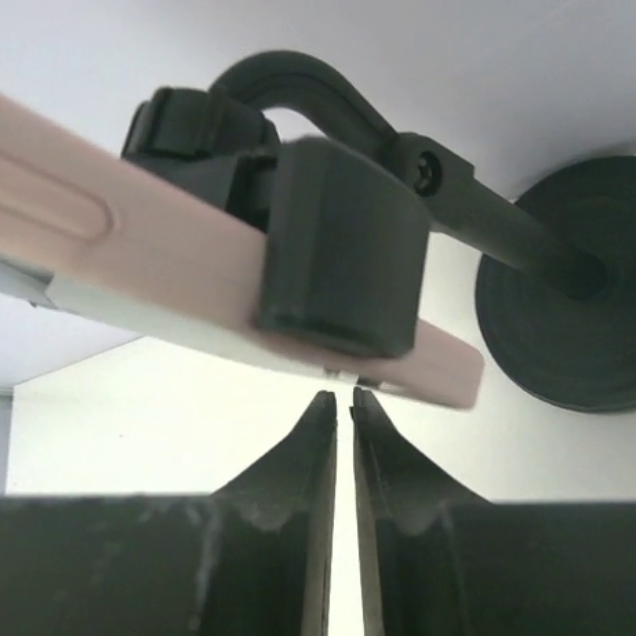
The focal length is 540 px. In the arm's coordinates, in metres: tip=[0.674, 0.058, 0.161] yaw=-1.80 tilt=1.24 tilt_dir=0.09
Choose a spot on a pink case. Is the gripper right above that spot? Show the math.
Pink case: pixel (196, 262)
Spot straight below the gripper: (545, 426)
Error right in the picture ≈ 0.051 m, ignoring height (the point only appears left of the landing spot because of the viewpoint)
Error up in the picture ≈ 0.006 m
Picture right, in the arm's axes = (cos(yaw), sin(yaw)) = (cos(-1.80), sin(-1.80)) = (-0.227, -0.974)
Picture up, in the arm's axes = (-sin(yaw), cos(yaw)) = (0.974, -0.227)
Move = error right · picture right + error up · picture up = 0.051 · (-0.227, -0.974) + 0.006 · (0.974, -0.227) = (-0.006, -0.051) m
Target = tip + move = (0.674, 0.058) + (-0.006, -0.051) = (0.668, 0.007) m
Length of the move = √((-0.006)² + (-0.051)²) = 0.051 m
Lined up (within 0.02 m)? 0.051 ≥ 0.02, so no
